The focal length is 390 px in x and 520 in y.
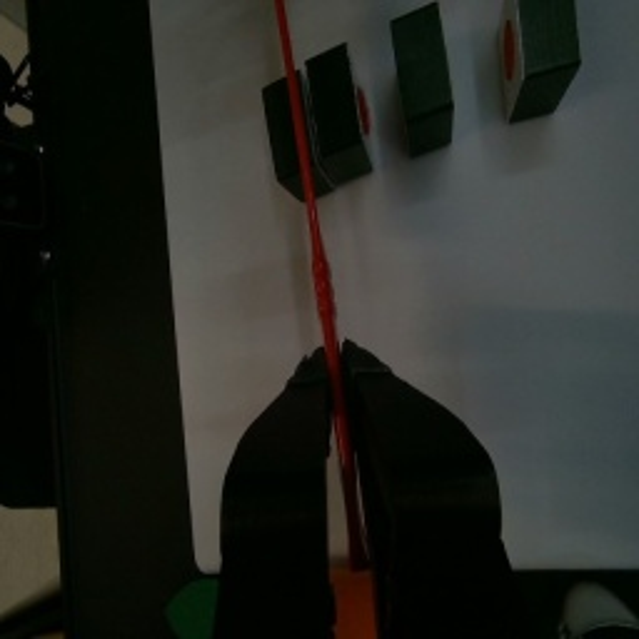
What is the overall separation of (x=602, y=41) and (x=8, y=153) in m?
0.37

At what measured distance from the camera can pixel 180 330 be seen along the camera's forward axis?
242mm

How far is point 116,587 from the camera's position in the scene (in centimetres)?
25.4

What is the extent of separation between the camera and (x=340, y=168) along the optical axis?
0.19 m

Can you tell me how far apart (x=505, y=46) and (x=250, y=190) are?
0.14m

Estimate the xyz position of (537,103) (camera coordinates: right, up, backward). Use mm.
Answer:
(94, 71, -169)

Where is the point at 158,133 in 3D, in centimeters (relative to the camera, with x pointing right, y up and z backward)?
(-10.6, 9.0, -25.0)

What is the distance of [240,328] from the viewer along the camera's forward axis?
22.9 cm

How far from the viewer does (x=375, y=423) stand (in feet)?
0.29

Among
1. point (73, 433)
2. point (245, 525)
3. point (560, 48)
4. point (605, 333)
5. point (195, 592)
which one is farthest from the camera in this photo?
point (73, 433)

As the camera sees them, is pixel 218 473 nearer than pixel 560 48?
No

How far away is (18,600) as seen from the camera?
282 millimetres

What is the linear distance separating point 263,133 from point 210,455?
14.6cm

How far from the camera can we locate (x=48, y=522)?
0.903ft

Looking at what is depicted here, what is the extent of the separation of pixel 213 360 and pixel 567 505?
0.631 ft

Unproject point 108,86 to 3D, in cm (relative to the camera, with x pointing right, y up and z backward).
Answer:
(-14.6, 12.0, -26.4)

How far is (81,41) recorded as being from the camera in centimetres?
27.3

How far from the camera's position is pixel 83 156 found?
270 millimetres

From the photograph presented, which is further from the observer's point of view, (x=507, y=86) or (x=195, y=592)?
(x=195, y=592)

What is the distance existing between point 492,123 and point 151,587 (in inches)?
11.12

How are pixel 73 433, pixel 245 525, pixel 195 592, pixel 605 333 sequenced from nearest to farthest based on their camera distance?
pixel 245 525
pixel 605 333
pixel 195 592
pixel 73 433

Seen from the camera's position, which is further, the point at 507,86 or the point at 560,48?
the point at 507,86

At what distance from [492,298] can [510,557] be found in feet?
0.30
